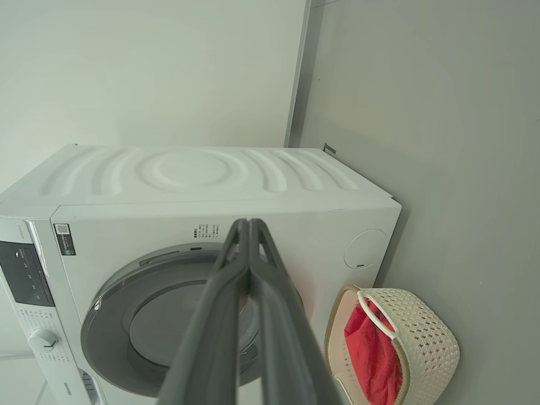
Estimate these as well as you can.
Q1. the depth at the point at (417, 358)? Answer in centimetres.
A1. 42 centimetres

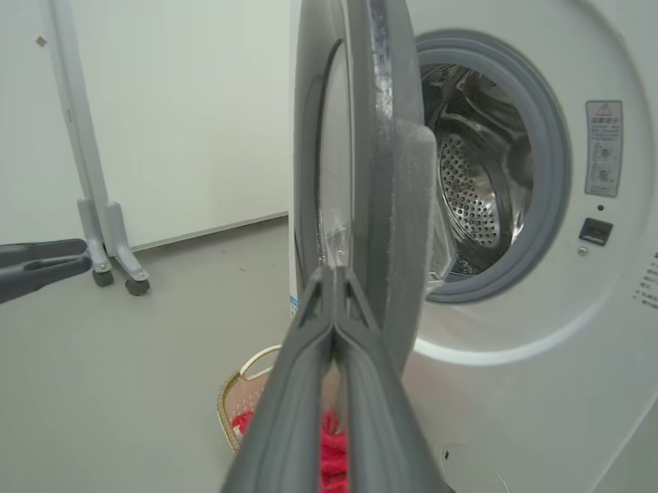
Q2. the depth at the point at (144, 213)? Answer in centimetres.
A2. 104 centimetres

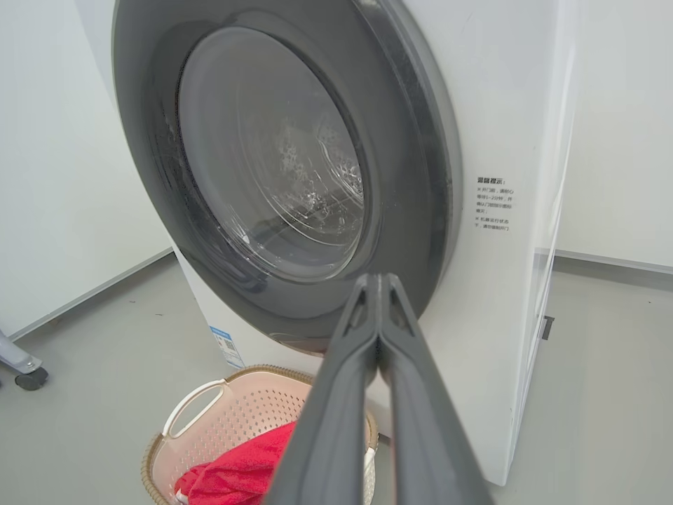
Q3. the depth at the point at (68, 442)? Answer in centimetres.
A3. 66 centimetres

